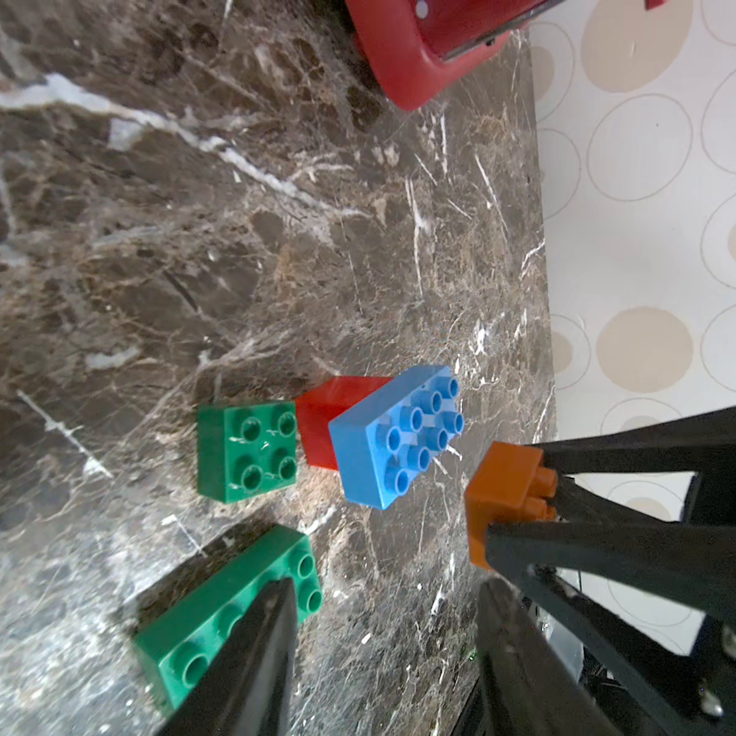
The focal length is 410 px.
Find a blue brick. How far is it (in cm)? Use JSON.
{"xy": [390, 435], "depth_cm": 15.3}
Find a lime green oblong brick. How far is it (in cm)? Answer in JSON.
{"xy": [177, 645], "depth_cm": 13.1}
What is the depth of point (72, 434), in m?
0.124
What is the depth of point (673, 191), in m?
0.471
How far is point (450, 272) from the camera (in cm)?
31.1
